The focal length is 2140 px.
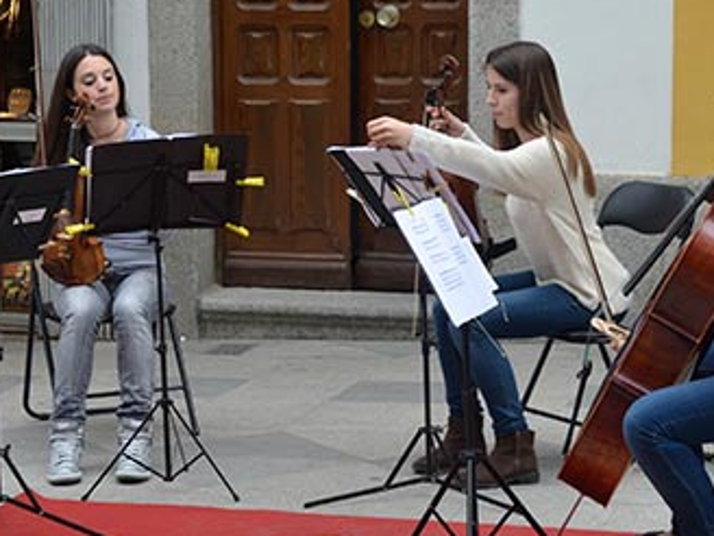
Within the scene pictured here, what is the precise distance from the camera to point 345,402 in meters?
8.88

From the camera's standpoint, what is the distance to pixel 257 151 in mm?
10750

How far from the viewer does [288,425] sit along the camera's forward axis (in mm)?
8416

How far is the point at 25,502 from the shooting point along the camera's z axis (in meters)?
7.10

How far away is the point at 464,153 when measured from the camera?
6838 mm

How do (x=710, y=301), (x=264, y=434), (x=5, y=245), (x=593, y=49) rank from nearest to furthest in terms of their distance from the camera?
1. (x=710, y=301)
2. (x=5, y=245)
3. (x=264, y=434)
4. (x=593, y=49)

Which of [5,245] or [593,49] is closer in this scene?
[5,245]

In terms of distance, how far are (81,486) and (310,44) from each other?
3.76 meters

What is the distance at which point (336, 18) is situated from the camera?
34.7 feet

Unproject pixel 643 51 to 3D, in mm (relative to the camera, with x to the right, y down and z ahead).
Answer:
(1302, -985, 9778)

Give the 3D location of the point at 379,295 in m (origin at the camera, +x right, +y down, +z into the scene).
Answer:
(0.11, 0.14, 10.69)

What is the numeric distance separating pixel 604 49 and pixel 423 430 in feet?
10.3

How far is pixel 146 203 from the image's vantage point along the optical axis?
7261mm

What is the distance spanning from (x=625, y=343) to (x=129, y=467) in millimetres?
2300

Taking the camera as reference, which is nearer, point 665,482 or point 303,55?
point 665,482

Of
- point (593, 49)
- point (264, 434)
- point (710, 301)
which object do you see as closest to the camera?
point (710, 301)

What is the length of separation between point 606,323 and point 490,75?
5.09 feet

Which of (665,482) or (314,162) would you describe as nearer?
(665,482)

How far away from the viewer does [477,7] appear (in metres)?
10.1

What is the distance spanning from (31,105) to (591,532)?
4.95 m

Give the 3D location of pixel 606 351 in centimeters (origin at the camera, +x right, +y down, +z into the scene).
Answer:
(90, 30, 775)

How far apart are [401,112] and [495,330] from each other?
3390 mm

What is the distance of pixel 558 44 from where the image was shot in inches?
390
